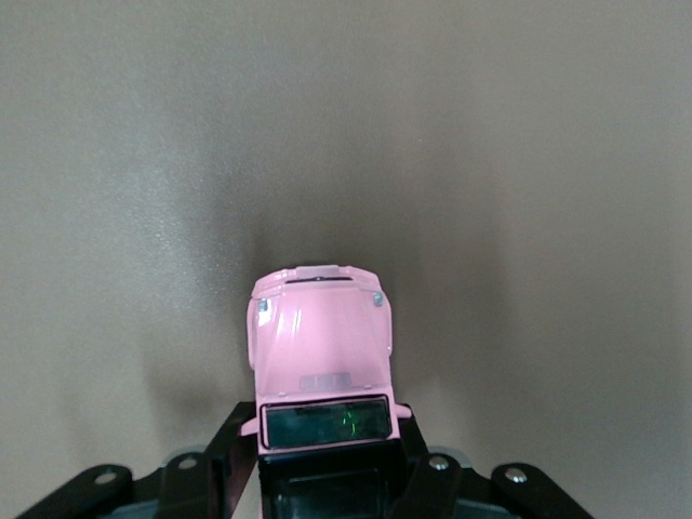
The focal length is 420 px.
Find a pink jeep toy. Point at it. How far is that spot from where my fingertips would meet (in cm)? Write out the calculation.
Where the fingertips would meet: at (323, 422), depth ≈ 16.4 cm
Pink jeep toy: at (318, 319), depth ≈ 14.0 cm
Forward = object depth - fingertip depth = 14.0 - 16.4 = -2.4 cm
Right of the fingertips ≈ 0.0 cm
Down from the fingertips ≈ -4.4 cm
Total distance = √(forward² + right² + down²) = √((-2.4)² + 0.0² + (-4.4)²) = 5.0 cm
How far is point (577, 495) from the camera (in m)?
0.189
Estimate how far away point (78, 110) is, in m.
0.145
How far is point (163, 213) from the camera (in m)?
0.152
